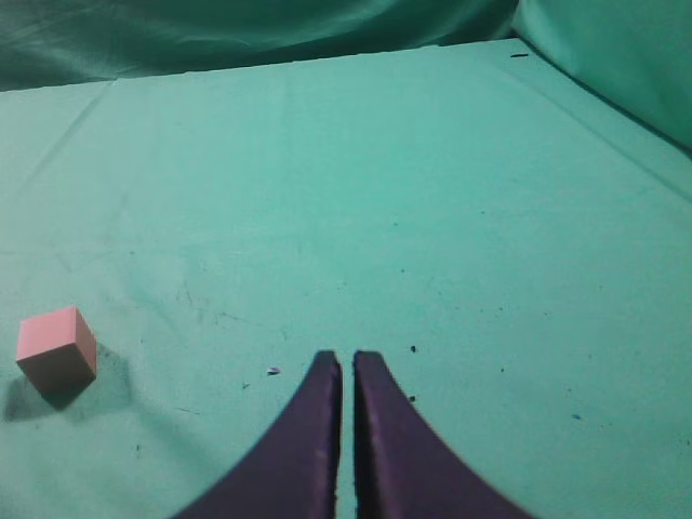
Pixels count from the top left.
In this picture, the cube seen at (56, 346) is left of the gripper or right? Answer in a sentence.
I'd say left.
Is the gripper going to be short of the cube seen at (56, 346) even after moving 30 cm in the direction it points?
nope
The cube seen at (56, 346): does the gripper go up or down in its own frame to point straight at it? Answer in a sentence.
Shift down.
